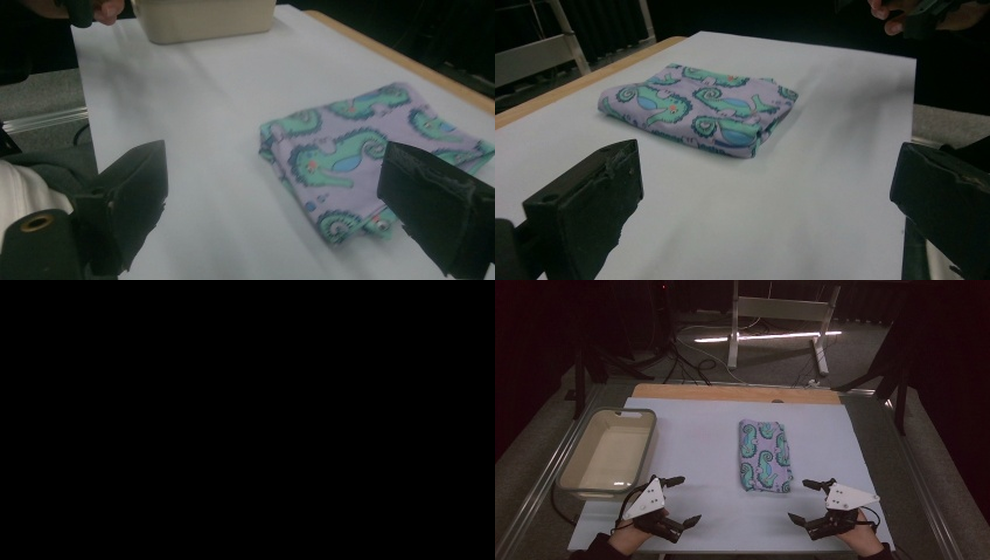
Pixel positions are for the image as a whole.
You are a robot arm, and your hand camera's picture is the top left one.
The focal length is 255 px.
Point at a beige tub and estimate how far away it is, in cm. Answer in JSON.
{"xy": [205, 17], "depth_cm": 43.8}
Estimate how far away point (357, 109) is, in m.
0.298
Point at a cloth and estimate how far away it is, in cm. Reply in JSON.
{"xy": [361, 152], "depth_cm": 25.6}
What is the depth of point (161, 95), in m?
0.339
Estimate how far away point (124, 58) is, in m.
0.401
